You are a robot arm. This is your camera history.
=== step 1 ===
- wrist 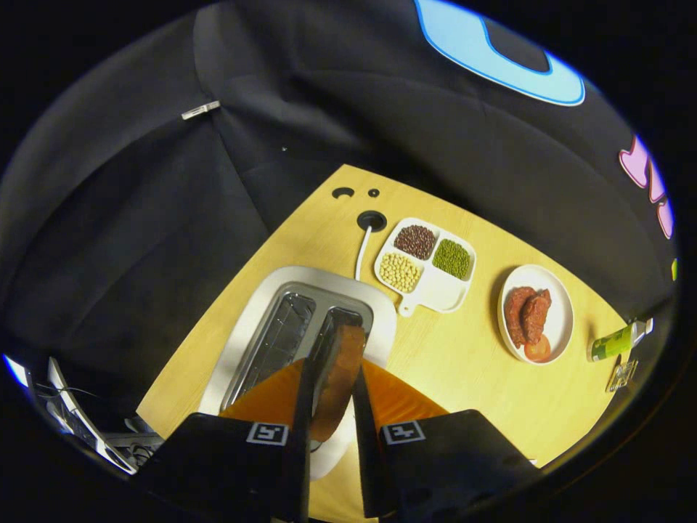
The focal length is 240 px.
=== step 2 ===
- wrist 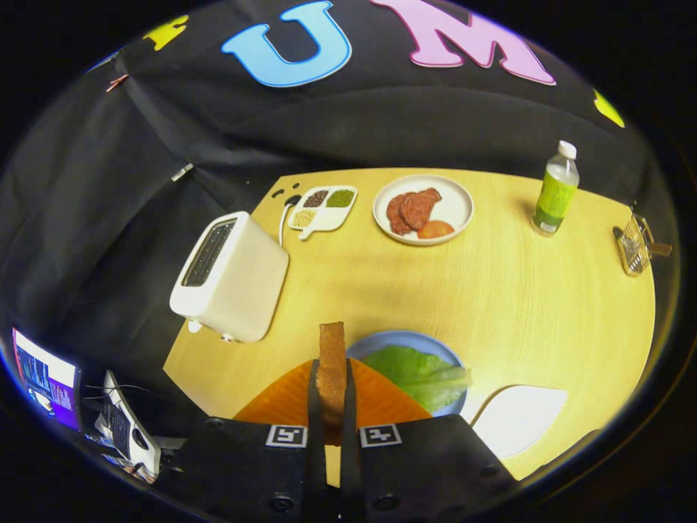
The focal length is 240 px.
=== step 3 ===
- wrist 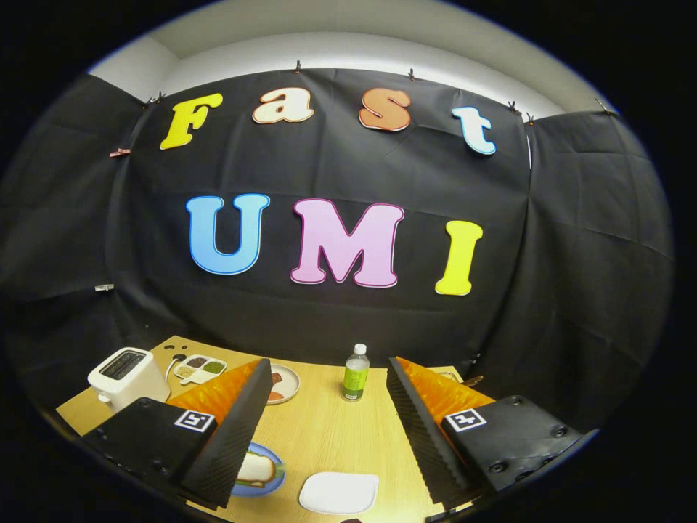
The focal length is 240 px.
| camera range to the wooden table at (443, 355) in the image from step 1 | 0.303 m |
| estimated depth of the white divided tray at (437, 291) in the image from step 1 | 0.345 m |
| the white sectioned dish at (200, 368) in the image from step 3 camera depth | 0.585 m |
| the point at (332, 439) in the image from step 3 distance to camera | 0.398 m |
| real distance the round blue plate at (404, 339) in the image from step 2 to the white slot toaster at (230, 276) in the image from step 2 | 0.271 m |
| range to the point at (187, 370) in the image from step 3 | 0.556 m |
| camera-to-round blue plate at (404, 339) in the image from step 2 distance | 0.297 m |
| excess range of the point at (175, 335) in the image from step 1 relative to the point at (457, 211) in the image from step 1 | 0.160 m |
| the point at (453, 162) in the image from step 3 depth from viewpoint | 0.751 m |
